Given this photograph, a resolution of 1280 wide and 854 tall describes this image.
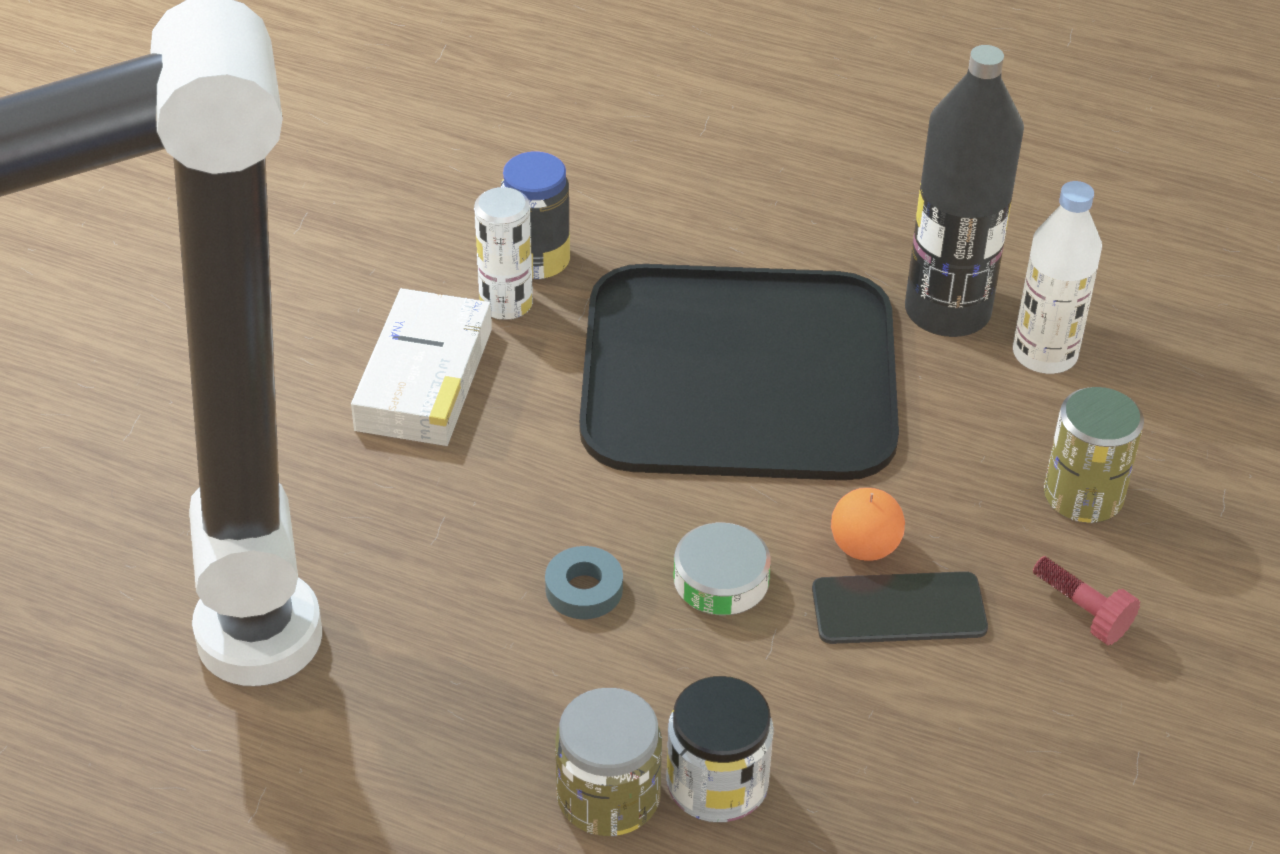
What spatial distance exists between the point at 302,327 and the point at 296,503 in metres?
0.236

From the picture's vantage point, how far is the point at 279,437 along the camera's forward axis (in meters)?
2.069

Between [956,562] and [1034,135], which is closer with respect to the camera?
[956,562]

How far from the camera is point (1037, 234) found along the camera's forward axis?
2.059 meters

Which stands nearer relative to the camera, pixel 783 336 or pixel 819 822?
pixel 819 822

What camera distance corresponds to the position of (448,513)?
78.91 inches

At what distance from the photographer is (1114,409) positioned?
195.3 cm

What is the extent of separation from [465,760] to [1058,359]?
72.2 centimetres

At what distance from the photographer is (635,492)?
6.644 ft

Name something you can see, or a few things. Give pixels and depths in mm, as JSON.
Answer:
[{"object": "tray", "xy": [739, 373], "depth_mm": 2132}]

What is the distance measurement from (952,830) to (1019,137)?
2.143ft

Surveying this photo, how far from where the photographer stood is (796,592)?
194.4 centimetres

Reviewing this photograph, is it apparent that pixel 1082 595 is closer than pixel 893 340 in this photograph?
Yes

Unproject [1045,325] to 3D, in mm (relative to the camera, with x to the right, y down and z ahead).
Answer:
(389, -97, 2099)

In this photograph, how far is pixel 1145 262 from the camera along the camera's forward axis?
2257 millimetres

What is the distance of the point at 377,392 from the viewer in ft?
6.756

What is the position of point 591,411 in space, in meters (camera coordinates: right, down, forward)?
(-0.046, -0.015, 2.093)

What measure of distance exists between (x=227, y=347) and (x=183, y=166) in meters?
0.162
